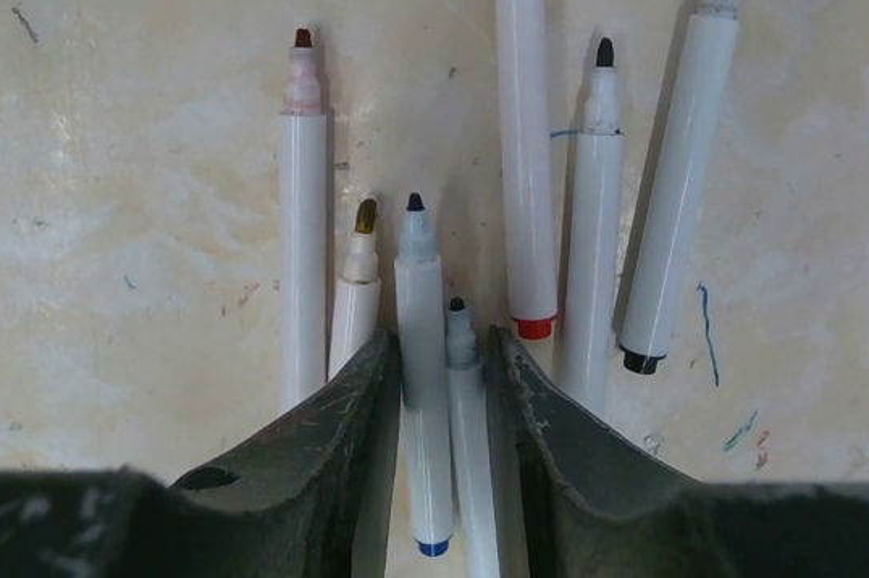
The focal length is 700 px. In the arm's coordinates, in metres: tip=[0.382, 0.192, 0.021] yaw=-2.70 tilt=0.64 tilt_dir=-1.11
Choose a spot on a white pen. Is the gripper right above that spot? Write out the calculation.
White pen: at (711, 36)
Spot straight below the gripper: (443, 342)
Offset right in the image: about 0.049 m
Offset up in the image: about 0.062 m
Image right, in the arm's axes = (cos(yaw), sin(yaw)) = (cos(-2.70), sin(-2.70)) = (-0.904, -0.427)
Image up, in the arm's axes = (-sin(yaw), cos(yaw)) = (0.427, -0.904)
Move = offset right * image right + offset up * image up = 0.049 * (-0.904, -0.427) + 0.062 * (0.427, -0.904) = (-0.018, -0.077) m
New position = tip + move = (0.382, 0.192) + (-0.018, -0.077) = (0.364, 0.115) m
Distance to move = sqrt((-0.018)^2 + (-0.077)^2) = 0.079 m
Lined up (within 0.02 m)? 0.079 >= 0.02, so no
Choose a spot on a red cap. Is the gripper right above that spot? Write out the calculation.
Red cap: at (535, 330)
Spot straight below the gripper: (443, 342)
Offset right in the image: about 0.019 m
Offset up in the image: about 0.004 m
Image right, in the arm's axes = (cos(yaw), sin(yaw)) = (cos(-2.70), sin(-2.70)) = (-0.904, -0.427)
Image up, in the arm's axes = (-sin(yaw), cos(yaw)) = (0.427, -0.904)
Move = offset right * image right + offset up * image up = 0.019 * (-0.904, -0.427) + 0.004 * (0.427, -0.904) = (-0.015, -0.012) m
New position = tip + move = (0.382, 0.192) + (-0.015, -0.012) = (0.367, 0.180) m
Distance to move = sqrt((-0.015)^2 + (-0.012)^2) = 0.019 m
Lined up (within 0.02 m)? 0.019 < 0.02, so yes
